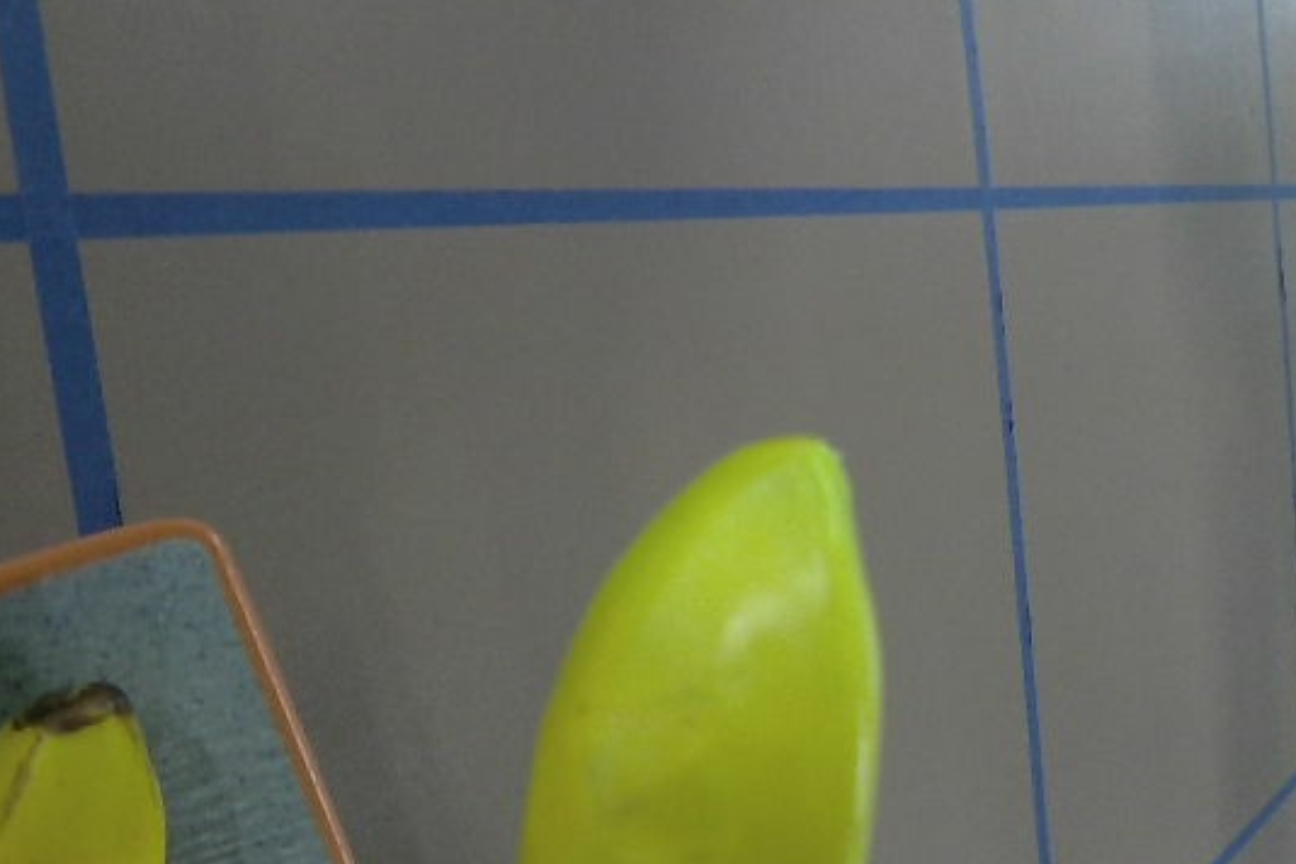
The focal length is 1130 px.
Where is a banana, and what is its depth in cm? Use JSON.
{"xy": [697, 819], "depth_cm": 11.9}
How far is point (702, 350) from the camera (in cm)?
36.3
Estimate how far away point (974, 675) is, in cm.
47.9
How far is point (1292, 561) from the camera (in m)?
0.752
